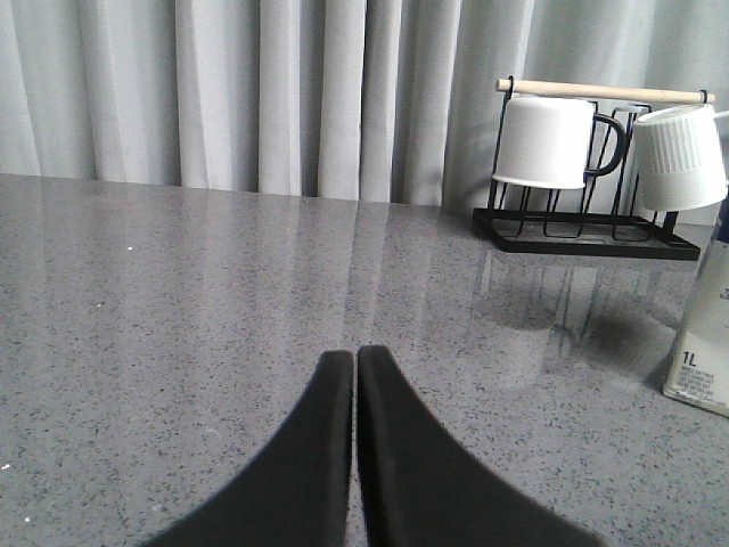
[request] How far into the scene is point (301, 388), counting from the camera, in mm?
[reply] It's about 336 mm away.
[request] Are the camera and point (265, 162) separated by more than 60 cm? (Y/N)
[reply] Y.
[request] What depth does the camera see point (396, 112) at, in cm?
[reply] 78.8 cm from the camera.
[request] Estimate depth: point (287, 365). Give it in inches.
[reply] The depth is 14.2 in.
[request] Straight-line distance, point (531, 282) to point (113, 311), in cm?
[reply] That's roughly 36.5 cm.
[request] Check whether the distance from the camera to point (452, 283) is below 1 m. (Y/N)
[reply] Y.
